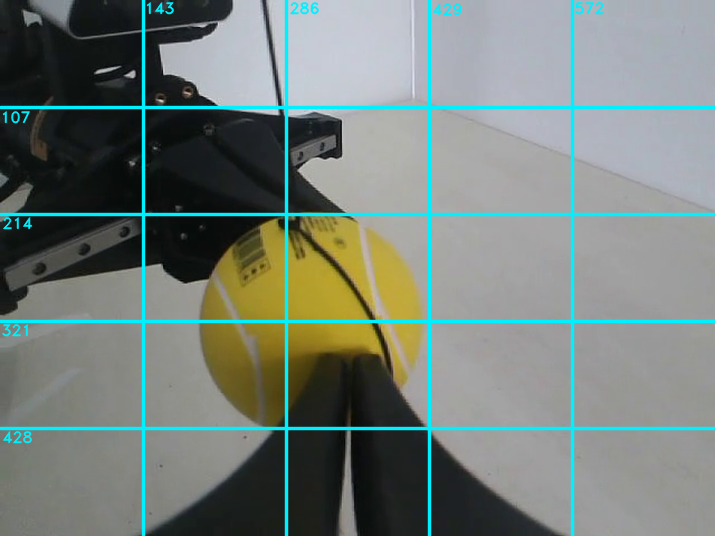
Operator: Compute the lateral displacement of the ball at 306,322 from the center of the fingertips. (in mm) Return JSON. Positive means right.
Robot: {"right_mm": -10}
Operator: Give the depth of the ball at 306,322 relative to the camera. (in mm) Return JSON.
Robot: {"estimate_mm": 116}
